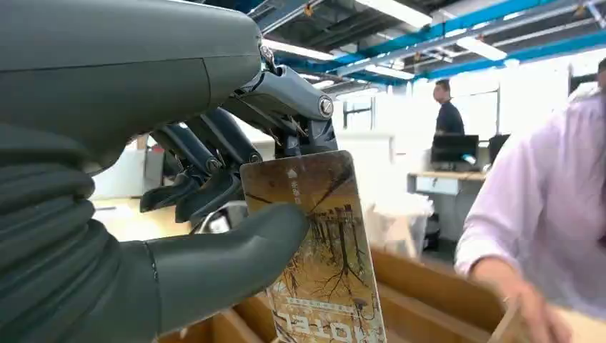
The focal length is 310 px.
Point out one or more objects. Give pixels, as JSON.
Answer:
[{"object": "card", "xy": [321, 250]}]

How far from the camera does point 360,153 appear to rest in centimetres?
59.2

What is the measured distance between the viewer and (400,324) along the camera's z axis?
19.5 centimetres
